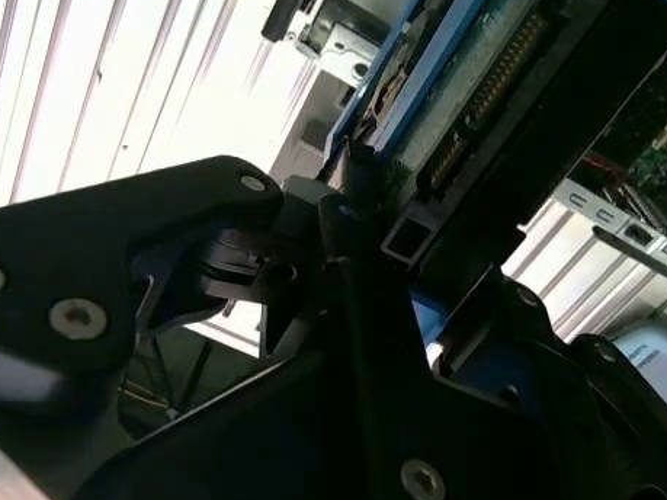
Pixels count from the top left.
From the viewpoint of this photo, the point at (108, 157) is 22 inches away.
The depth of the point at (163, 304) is 4 inches.
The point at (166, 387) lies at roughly 68 inches from the camera.
